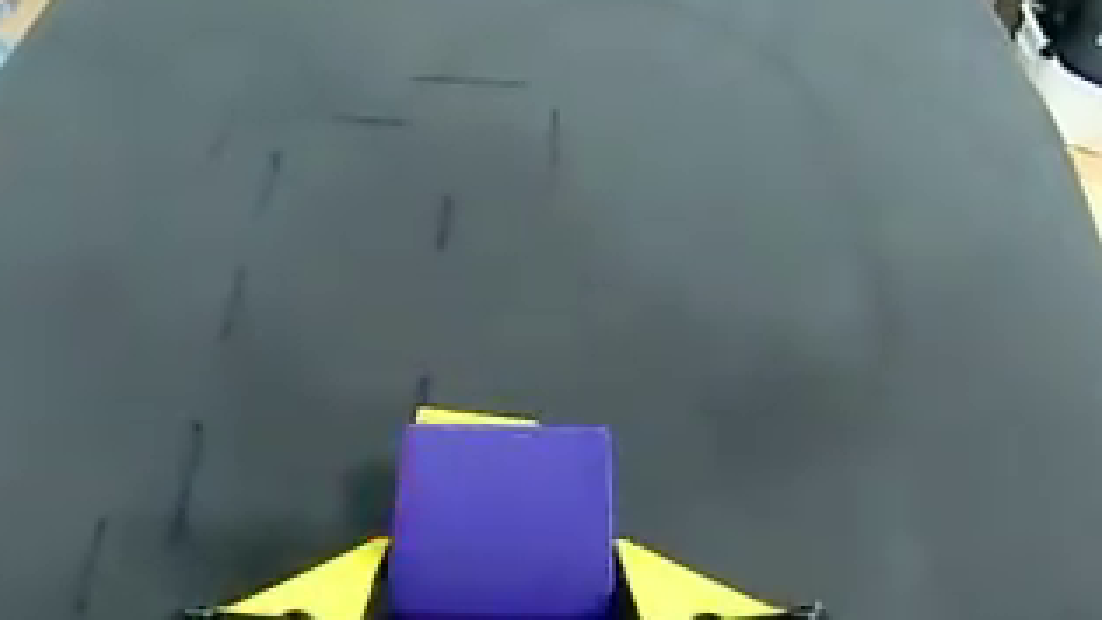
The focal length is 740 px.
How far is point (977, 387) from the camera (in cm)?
28.3
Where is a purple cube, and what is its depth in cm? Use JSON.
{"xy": [502, 551], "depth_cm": 9.9}
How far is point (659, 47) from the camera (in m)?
0.394
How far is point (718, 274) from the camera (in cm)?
31.2
